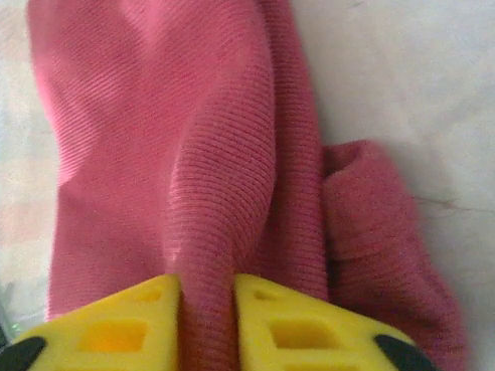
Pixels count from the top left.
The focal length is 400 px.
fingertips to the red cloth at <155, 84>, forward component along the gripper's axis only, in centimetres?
7.6

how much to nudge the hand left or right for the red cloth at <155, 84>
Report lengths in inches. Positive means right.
-0.7

